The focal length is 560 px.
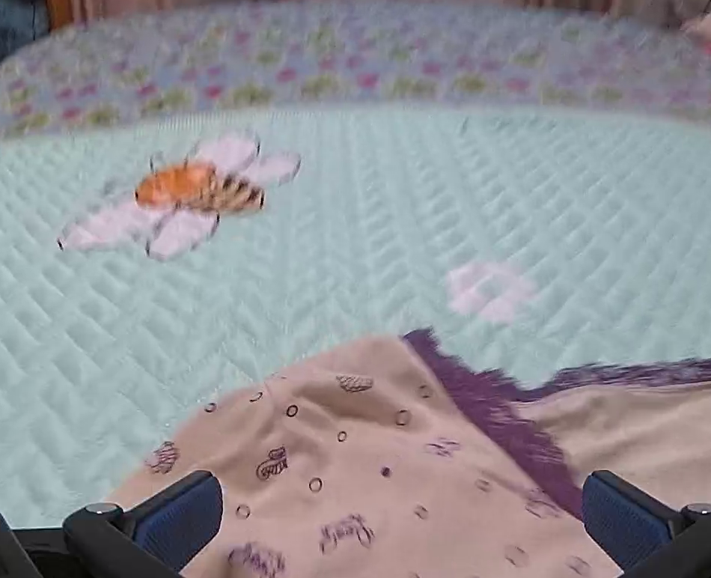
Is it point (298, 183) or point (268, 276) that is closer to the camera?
point (268, 276)

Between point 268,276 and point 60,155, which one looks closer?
point 268,276

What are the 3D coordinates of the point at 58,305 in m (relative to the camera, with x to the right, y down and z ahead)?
(-0.172, 0.006, 0.290)

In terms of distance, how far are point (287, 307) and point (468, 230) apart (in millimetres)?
133

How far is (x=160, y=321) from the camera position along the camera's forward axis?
0.278m

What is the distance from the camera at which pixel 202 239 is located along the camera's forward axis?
34.2 cm

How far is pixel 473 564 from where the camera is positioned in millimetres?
161

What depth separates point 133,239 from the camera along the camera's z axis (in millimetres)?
343

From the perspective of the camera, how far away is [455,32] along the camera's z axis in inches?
35.35

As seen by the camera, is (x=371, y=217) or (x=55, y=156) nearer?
(x=371, y=217)

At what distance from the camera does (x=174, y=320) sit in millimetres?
278

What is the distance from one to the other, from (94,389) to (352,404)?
0.123m

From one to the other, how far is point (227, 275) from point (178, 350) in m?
0.063

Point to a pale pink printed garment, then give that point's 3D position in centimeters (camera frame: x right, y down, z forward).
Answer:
[365, 499], at (0.3, 7.1, 18.1)

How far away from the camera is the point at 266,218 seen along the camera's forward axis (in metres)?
0.361

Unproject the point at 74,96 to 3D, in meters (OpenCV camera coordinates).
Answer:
(-0.377, -0.262, 0.650)

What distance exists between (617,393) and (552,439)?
0.046 metres

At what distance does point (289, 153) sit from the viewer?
1.459 feet

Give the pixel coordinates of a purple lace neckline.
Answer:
(492, 415)

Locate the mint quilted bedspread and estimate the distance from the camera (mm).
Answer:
(320,243), 336 mm
